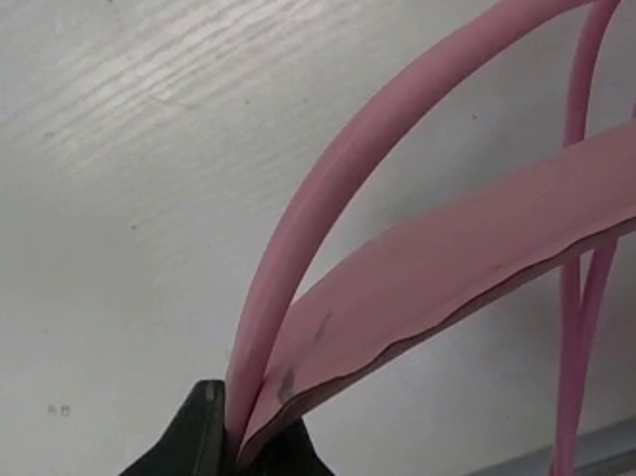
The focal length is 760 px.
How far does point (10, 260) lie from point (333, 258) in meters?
0.109

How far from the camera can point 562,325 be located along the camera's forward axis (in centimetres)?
22.7

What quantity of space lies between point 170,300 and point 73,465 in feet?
0.277

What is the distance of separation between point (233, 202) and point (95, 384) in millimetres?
88

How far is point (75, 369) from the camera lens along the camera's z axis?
260 millimetres

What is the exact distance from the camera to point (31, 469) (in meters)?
0.279

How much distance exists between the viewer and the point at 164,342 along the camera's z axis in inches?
9.89

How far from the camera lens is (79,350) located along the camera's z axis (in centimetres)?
25.7

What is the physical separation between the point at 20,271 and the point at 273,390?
0.567 feet

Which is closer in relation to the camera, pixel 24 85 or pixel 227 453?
pixel 227 453

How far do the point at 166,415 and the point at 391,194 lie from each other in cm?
11.2

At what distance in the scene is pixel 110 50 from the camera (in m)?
0.221

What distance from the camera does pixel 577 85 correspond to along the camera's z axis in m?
0.206

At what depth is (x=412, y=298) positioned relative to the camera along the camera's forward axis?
10.6 centimetres

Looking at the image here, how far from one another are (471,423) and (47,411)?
0.152 metres

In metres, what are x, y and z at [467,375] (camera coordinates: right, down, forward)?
(0.047, 0.044, 0.240)

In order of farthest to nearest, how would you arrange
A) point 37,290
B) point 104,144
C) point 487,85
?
point 37,290
point 104,144
point 487,85

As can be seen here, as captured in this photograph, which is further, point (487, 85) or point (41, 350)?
point (41, 350)

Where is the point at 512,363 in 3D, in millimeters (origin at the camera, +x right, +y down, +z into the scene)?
(60, 40, 236)

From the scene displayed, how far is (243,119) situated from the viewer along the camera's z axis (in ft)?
0.730

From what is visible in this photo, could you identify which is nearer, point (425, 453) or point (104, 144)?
point (104, 144)

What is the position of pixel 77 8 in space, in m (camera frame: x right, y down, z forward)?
(-0.068, -0.065, 0.218)

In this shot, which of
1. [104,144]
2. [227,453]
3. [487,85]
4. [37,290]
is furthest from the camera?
[37,290]
